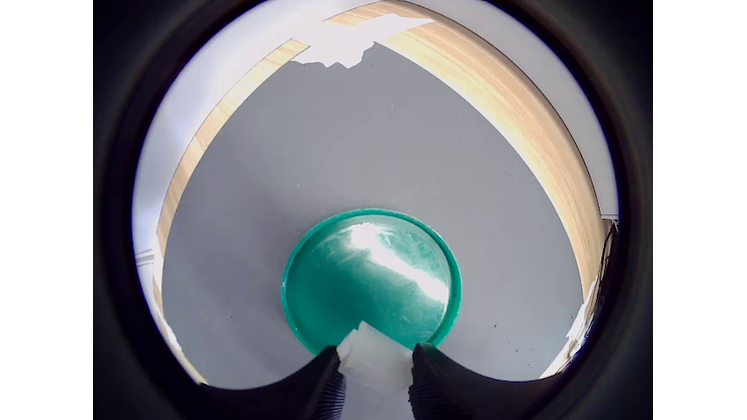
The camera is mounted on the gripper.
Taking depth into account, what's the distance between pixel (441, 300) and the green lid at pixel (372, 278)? 3.5 cm
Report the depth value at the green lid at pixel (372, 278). 10.9 cm
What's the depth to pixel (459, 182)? 11.7 cm
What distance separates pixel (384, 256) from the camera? 11.0 cm
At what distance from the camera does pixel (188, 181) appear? 11.1 cm
